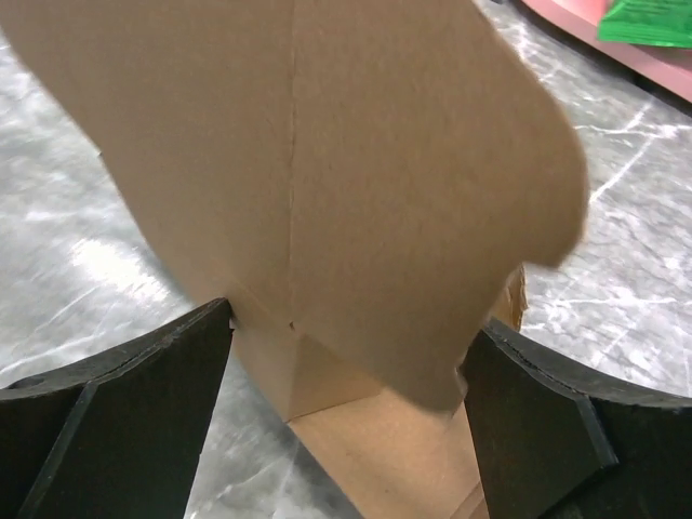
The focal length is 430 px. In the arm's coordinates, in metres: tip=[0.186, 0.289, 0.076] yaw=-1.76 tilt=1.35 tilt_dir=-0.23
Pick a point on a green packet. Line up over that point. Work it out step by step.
Green packet: pixel (638, 22)
Spot straight below the gripper: (339, 309)
Offset right in the picture ≈ 0.234 m
Offset up in the picture ≈ 0.262 m
Picture right, in the arm's axes = (cos(yaw), sin(yaw)) = (cos(-1.76), sin(-1.76)) = (-0.188, -0.982)
Picture up, in the arm's axes = (-sin(yaw), cos(yaw)) = (0.982, -0.188)
Move = offset right * picture right + offset up * picture up = 0.234 * (-0.188, -0.982) + 0.262 * (0.982, -0.188) = (0.213, -0.279) m
New position = tip + move = (0.186, 0.289) + (0.213, -0.279) = (0.399, 0.010) m
Length of the move = sqrt(0.213^2 + (-0.279)^2) = 0.351 m
Lined up before moving (within 0.02 m)? 0.351 >= 0.02, so no
